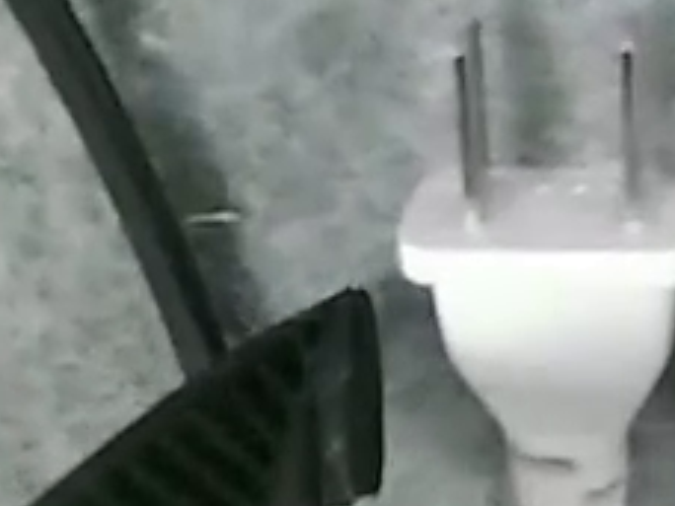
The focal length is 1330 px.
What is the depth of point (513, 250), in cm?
10.5
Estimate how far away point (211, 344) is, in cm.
12.3
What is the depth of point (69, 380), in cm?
13.3
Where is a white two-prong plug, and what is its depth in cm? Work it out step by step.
Location: (555, 270)
Edge pixels: (400, 260), (674, 335)
Size in pixels = sqrt((674 - 400)**2 + (335 - 260)**2) = 284 px
True size ~ 2.3 cm
Depth = focal length * true size / size in pixels = 1330 * 2.3 / 284 = 10.8 cm
